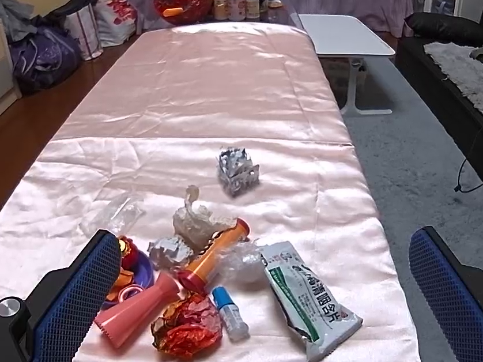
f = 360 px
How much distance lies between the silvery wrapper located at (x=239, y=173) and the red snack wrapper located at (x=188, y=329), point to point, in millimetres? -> 228 mm
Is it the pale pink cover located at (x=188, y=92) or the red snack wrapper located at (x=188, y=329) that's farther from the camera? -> the pale pink cover
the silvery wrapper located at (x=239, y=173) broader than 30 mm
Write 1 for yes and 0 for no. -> 1
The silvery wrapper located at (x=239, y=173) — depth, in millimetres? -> 459 mm
